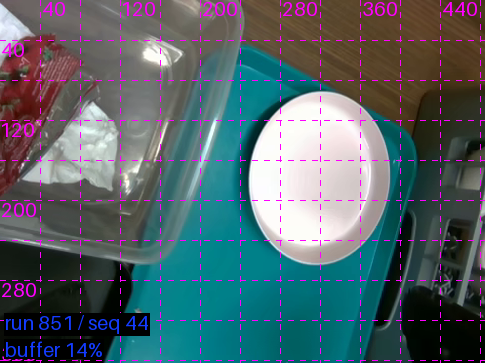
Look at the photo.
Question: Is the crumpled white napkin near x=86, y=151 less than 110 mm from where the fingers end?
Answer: No

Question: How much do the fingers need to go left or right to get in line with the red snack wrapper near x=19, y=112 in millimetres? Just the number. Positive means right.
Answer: -141

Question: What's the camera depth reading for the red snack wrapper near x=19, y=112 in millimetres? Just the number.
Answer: 201

